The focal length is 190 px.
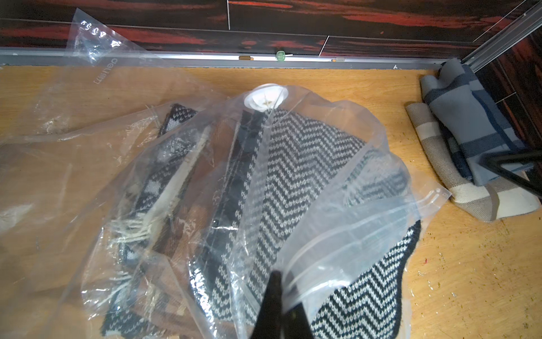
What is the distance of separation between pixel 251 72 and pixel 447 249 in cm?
53.5

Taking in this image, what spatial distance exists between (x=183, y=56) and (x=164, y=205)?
327 millimetres

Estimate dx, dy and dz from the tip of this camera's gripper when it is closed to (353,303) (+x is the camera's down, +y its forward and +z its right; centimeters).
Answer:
(8.4, 10.9, 8.3)

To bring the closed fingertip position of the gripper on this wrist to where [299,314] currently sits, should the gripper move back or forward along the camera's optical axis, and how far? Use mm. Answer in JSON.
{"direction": "back", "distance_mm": 27}

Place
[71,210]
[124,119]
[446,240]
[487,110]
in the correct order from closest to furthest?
[71,210]
[124,119]
[446,240]
[487,110]

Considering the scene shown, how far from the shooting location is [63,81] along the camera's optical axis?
34.2cm

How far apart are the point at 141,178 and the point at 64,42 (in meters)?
0.322

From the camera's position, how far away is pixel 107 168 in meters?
0.311

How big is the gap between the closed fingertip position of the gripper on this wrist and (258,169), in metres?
0.135

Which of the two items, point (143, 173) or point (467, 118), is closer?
point (143, 173)

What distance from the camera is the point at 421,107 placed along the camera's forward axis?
1.494 feet

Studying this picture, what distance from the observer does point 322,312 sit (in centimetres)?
19.5

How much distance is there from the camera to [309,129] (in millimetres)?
244

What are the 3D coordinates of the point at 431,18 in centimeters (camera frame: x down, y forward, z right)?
(-32.9, 43.8, 35.9)

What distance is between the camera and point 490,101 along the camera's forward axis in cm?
47.4

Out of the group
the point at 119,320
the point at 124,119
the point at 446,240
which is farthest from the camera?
the point at 446,240

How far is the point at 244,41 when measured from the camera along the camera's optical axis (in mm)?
408

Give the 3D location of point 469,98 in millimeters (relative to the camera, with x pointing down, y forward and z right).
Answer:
(-158, 439, 449)

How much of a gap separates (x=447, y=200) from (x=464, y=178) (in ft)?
0.179

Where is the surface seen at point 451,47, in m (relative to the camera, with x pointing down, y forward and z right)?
(-0.326, 0.532, 0.493)

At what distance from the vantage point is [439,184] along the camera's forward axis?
0.396 m

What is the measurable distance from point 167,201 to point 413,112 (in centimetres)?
54.2

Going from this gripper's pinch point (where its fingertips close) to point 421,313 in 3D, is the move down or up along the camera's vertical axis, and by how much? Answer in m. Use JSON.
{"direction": "down", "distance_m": 0.186}

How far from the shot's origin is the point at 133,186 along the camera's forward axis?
26.4 centimetres

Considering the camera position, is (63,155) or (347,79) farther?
(347,79)

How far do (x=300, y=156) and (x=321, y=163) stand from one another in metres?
0.027
